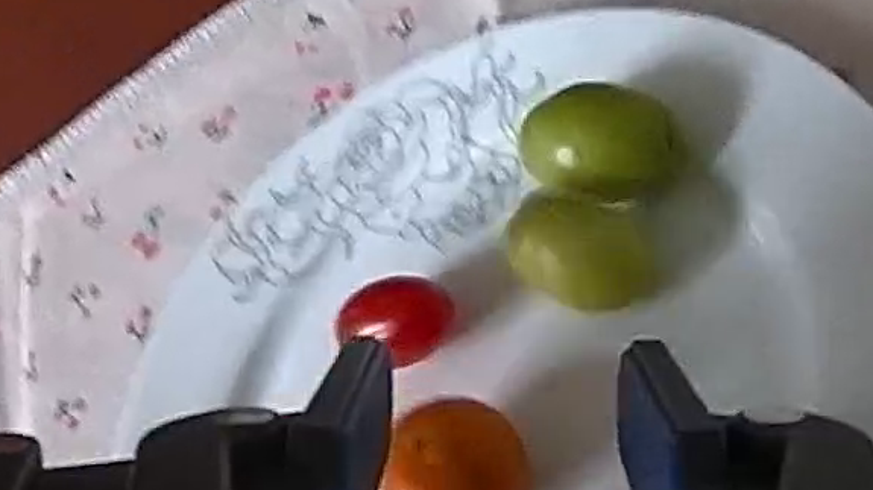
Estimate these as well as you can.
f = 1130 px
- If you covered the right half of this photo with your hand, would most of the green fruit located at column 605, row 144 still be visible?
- no
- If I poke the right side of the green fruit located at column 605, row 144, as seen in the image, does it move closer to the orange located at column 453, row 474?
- yes
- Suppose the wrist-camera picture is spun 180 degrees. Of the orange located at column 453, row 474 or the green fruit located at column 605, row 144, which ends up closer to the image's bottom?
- the green fruit
